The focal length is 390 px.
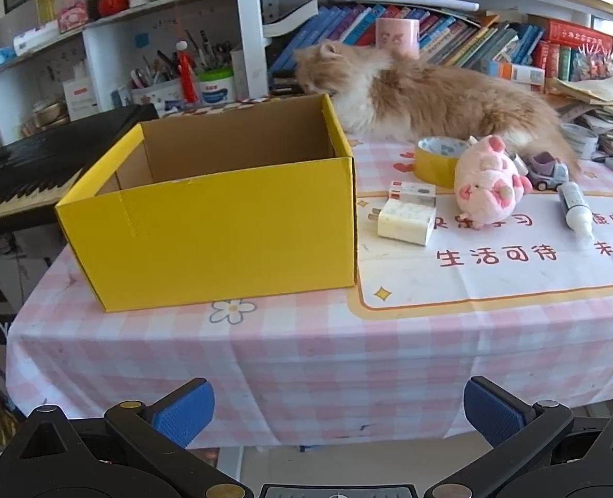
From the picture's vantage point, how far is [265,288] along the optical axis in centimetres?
31.8

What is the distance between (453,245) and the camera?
14.06 inches

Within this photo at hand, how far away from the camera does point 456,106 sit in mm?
541

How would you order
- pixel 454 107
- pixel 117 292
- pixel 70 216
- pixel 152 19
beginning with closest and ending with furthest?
1. pixel 70 216
2. pixel 117 292
3. pixel 454 107
4. pixel 152 19

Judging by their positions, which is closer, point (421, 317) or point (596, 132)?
point (421, 317)

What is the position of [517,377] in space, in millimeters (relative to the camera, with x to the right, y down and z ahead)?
(193, 116, 301)

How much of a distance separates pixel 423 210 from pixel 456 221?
0.182 feet

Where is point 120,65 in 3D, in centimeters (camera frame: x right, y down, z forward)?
(-49.8, -49.3, 86.1)

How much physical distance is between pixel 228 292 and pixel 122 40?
0.926 m

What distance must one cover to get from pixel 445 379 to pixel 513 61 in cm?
78.1

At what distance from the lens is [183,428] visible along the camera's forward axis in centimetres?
11.2

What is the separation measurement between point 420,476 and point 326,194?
830 mm

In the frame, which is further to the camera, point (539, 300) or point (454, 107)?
point (454, 107)

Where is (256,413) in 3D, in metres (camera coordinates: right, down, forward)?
(-0.050, 0.157, 0.347)

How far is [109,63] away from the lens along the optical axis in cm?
81.5

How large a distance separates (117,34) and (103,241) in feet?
2.804

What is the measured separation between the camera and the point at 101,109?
816 mm

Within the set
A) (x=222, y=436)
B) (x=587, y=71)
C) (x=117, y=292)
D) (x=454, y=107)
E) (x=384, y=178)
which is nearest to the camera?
(x=117, y=292)

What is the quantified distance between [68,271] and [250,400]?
0.260 m

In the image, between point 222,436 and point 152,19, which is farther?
point 152,19

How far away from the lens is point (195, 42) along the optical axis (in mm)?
874

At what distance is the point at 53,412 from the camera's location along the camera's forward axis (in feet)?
0.260

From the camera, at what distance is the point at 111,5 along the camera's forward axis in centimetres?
65.4
